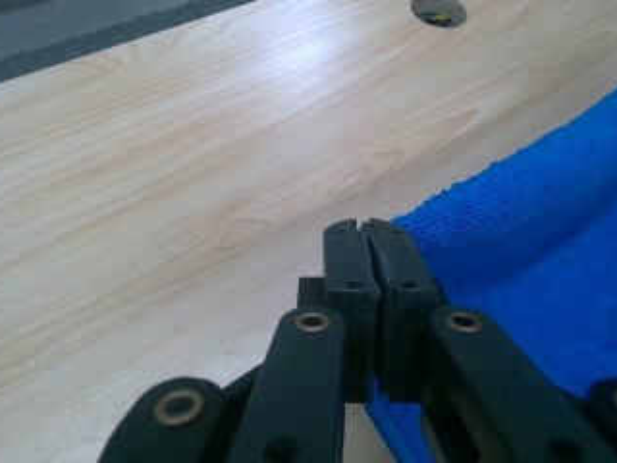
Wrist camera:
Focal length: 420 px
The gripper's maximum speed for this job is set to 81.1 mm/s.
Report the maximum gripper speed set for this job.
The maximum gripper speed is set to 81.1 mm/s.
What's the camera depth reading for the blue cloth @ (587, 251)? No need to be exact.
22 cm
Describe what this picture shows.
A black gripper is held over a light wood-grain surface with a blue cloth lying on the right and a round hole near the top.
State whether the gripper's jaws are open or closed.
Closed.
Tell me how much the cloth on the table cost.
I can't tell what the cloth cost from the photo.
